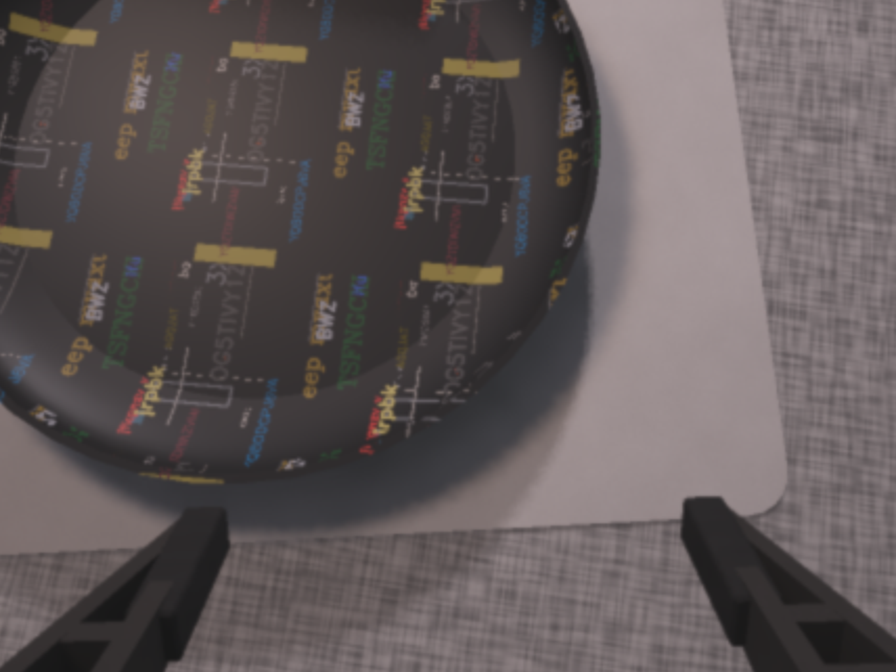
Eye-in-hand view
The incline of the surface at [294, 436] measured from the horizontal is 32 degrees.
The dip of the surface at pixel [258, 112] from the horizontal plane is 0 degrees.
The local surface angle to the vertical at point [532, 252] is 59 degrees.
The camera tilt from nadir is 11 degrees.
